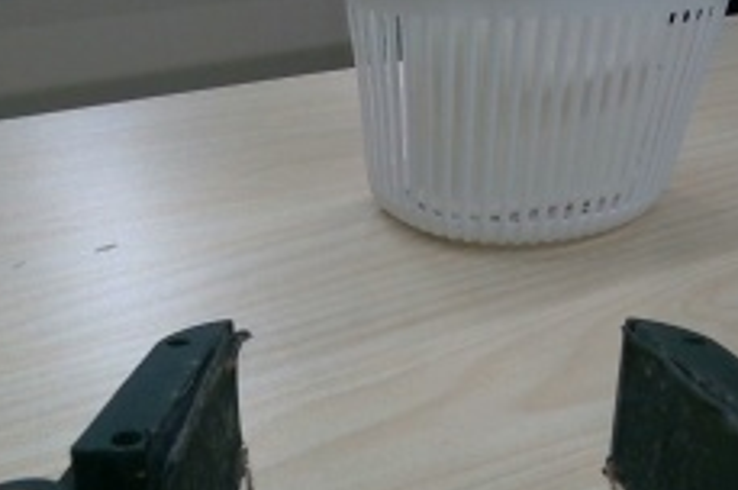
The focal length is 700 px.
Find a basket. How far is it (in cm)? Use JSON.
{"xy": [533, 69], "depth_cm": 23.0}
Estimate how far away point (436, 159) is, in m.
0.255
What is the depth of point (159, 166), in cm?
35.6
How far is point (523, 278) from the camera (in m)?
0.260
